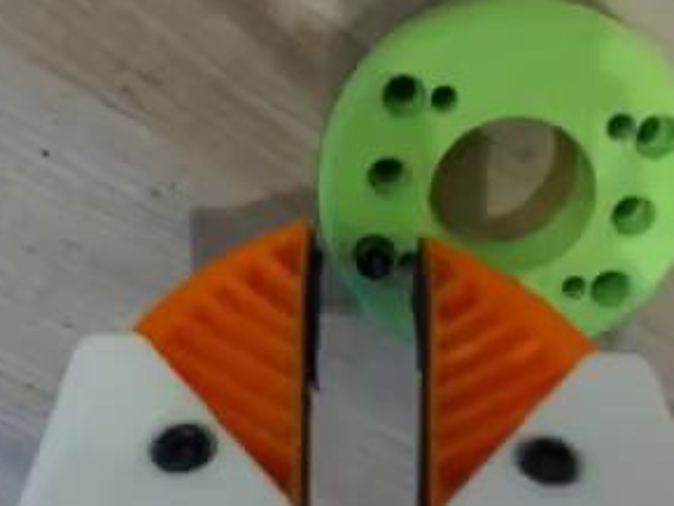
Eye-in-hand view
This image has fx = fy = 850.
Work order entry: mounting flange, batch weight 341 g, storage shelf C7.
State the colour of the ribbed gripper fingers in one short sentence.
The ribbed gripper fingers are orange.
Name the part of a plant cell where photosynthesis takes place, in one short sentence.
Photosynthesis takes place in the chloroplasts.
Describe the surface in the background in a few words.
A pale, wood-grained surface.
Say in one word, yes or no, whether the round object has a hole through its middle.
Yes
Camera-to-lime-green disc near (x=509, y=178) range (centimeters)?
21.4
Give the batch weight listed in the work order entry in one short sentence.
The batch weight listed is 341 g.
